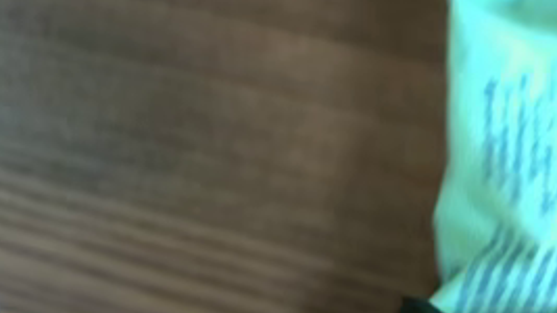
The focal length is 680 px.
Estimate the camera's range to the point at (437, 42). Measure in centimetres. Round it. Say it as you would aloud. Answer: Thirteen centimetres
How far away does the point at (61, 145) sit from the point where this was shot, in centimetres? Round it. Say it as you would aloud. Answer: Fourteen centimetres
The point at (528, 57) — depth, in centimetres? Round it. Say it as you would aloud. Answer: Eleven centimetres
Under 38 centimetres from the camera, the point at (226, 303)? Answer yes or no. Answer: Yes
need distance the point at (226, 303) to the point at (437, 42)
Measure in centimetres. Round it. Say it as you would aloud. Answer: Eight centimetres
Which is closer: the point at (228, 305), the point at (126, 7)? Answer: The point at (126, 7)
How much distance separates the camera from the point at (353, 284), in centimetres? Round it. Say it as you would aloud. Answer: Sixteen centimetres
